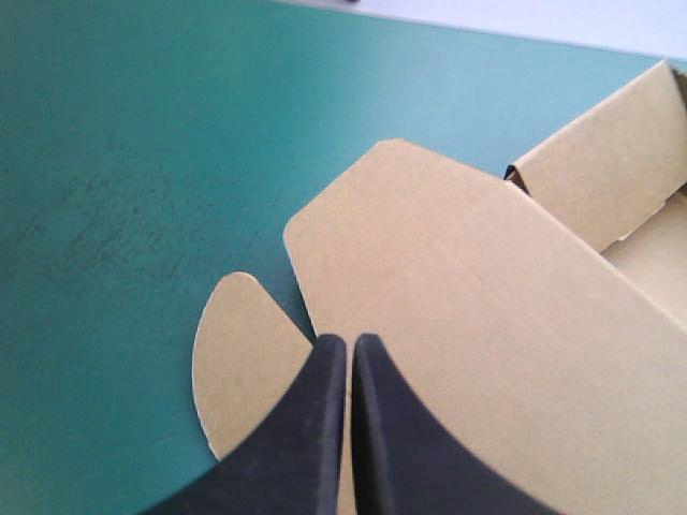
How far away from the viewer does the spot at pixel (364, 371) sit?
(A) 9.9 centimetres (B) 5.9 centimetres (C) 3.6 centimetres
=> (A)
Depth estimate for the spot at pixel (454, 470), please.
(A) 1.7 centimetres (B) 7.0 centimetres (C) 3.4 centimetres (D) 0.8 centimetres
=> (B)
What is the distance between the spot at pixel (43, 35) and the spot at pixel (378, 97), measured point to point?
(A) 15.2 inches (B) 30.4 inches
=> (A)
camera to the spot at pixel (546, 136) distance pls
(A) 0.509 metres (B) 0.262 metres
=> (A)
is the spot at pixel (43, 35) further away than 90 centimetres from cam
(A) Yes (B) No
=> (B)
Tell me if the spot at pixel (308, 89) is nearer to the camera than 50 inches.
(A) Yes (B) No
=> (A)
